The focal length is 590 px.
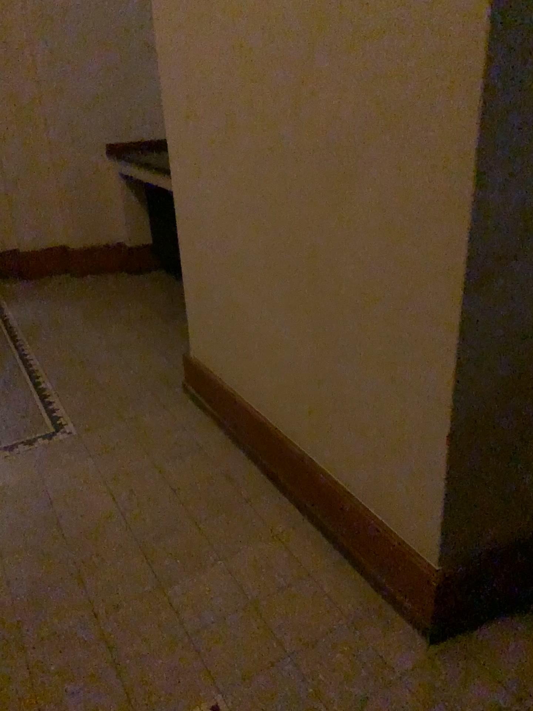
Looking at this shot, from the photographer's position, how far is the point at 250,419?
7.58 feet

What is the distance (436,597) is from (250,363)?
104 centimetres

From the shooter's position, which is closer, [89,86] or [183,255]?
[183,255]

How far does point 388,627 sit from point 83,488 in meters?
1.22

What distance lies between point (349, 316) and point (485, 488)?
555 millimetres

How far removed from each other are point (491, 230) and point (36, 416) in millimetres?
2237

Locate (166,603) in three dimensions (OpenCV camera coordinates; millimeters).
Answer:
(-288, 744, 1726)

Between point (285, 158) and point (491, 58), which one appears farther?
point (285, 158)

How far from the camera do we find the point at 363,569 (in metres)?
1.77

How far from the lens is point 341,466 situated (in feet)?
5.99

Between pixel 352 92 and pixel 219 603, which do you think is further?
pixel 219 603

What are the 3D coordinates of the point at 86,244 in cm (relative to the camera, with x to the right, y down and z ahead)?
(-143, -82, 470)

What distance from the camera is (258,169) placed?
1836mm

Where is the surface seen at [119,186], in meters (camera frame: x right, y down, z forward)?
(-1.12, -1.24, 4.52)

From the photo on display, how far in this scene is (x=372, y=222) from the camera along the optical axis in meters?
1.41

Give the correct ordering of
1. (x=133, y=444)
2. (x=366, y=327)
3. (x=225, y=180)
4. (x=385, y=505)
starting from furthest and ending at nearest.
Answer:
(x=133, y=444) > (x=225, y=180) > (x=385, y=505) > (x=366, y=327)

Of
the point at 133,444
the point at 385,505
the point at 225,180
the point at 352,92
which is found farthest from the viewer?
the point at 133,444

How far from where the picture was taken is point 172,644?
5.26 feet

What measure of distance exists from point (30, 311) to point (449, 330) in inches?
135

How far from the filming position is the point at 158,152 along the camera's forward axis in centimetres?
416

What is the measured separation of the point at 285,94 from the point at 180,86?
73 centimetres

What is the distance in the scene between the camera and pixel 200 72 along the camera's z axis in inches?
79.7

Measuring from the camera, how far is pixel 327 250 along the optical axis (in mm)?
1603
